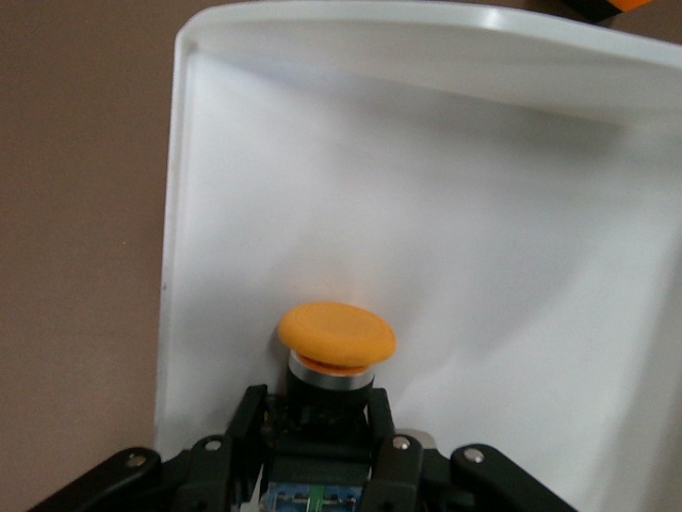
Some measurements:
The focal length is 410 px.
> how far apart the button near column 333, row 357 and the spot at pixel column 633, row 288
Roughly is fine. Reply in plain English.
Straight line: 135 millimeters.
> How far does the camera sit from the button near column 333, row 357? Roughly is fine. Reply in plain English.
About 133 millimeters from the camera.
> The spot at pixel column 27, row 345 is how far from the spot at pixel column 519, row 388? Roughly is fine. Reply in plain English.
It comes to 373 millimeters.
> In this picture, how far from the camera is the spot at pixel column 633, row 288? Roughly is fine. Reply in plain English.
It's about 175 millimeters away.
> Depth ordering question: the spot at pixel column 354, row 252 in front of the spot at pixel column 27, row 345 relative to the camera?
Yes.
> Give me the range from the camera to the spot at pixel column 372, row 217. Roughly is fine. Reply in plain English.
151 millimeters.
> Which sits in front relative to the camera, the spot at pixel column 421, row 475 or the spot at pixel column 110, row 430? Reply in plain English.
Should be the spot at pixel column 421, row 475.
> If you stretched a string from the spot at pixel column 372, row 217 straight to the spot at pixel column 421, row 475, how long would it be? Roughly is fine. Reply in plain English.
roughly 85 millimeters
